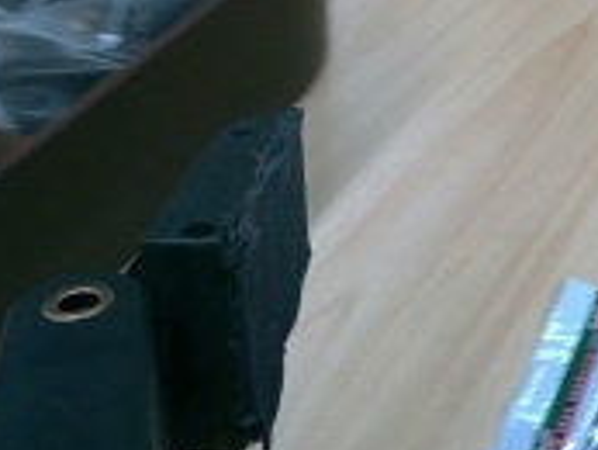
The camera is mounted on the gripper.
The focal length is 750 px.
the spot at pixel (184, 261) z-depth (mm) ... 81
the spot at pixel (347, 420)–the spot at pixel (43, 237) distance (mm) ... 85
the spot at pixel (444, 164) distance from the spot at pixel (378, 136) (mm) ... 23
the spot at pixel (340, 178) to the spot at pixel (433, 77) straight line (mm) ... 53
